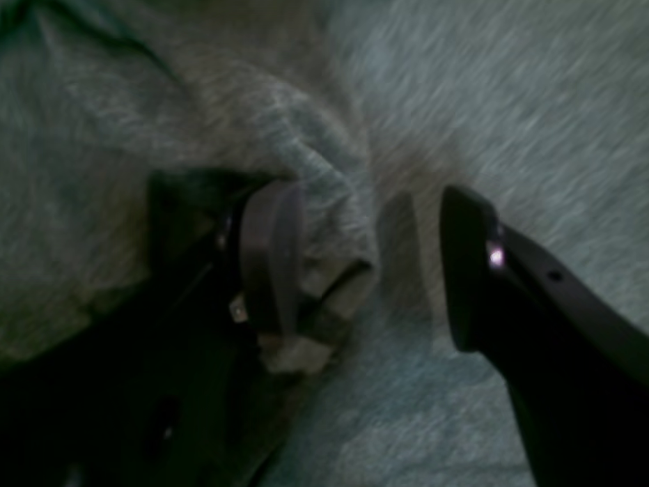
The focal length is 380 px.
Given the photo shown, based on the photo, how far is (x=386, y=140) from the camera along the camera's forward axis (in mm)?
128

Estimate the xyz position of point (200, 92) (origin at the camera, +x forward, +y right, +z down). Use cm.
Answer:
(10.6, -3.2, -4.0)

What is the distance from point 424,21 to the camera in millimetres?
121

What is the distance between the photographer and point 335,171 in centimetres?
11.7

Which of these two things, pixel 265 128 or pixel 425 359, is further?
pixel 425 359

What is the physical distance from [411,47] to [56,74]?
101mm

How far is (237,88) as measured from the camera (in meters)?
0.11

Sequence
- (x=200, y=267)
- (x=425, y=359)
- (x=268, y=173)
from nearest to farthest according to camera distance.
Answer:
(x=200, y=267) < (x=268, y=173) < (x=425, y=359)

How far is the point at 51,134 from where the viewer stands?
0.11 meters

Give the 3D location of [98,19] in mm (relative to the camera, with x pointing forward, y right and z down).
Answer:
(104, -57, -57)

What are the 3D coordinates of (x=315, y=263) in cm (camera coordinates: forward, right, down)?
(12.2, -0.2, 0.6)

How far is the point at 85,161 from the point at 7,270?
4.3 cm

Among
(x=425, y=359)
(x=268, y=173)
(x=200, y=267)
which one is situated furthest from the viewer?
(x=425, y=359)

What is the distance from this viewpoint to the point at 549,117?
0.427 ft

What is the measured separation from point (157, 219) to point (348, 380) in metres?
0.09

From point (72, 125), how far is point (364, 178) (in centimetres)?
8.2

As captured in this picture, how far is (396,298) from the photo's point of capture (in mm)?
140

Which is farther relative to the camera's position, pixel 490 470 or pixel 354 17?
pixel 490 470

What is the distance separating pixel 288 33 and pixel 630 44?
123mm

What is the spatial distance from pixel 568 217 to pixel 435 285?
0.06m

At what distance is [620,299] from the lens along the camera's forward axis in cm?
14.8

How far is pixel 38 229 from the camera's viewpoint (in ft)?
0.38

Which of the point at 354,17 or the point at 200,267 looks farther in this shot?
the point at 354,17
